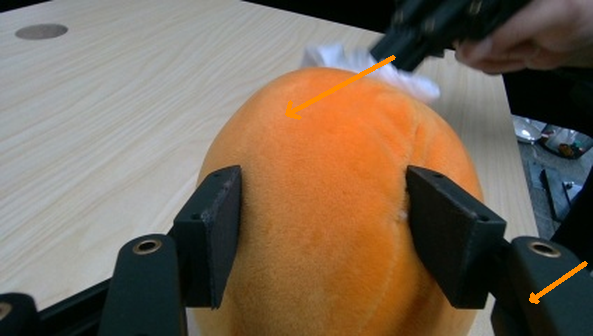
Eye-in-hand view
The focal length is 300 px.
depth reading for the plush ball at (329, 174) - 87 mm
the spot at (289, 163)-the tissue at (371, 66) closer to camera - the spot at (289, 163)
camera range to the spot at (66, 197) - 186 mm
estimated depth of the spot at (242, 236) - 87 mm
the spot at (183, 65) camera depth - 320 mm
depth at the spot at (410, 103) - 106 mm
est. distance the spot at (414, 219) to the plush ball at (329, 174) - 28 mm
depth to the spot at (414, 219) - 87 mm
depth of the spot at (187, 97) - 277 mm
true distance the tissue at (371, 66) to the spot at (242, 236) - 118 mm
